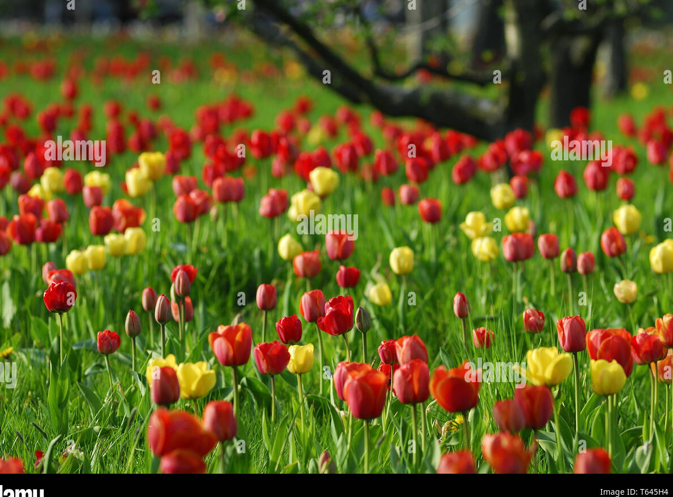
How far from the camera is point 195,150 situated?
7.13 metres

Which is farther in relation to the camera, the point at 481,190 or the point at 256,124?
the point at 256,124

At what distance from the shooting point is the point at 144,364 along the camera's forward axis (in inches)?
102

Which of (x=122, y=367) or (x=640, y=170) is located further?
(x=640, y=170)

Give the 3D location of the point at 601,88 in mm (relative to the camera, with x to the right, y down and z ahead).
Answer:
(4571, -2754, 14453)

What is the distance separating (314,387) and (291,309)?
0.63 meters

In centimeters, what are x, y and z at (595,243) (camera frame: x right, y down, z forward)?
(120, -2, 387)

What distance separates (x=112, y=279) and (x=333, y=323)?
1533 mm

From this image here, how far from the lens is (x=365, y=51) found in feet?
59.1

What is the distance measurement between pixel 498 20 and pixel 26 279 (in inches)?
665

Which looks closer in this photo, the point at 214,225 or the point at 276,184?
the point at 214,225

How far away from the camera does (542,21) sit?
610cm

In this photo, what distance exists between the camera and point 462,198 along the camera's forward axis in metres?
4.72

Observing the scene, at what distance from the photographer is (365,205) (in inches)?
193

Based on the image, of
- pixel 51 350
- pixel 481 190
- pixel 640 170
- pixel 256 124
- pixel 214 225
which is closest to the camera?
pixel 51 350

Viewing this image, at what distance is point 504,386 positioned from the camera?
237cm

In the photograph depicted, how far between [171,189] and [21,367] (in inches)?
119

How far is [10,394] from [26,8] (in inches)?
1285

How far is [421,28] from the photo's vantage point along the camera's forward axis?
5434 mm

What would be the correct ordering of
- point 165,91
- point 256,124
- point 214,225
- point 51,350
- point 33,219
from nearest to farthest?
point 51,350
point 33,219
point 214,225
point 256,124
point 165,91

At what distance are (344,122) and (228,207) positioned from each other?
2651 millimetres

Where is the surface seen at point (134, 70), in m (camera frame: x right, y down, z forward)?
(-2.61, -2.30, 10.75)

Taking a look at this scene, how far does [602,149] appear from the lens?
5577mm
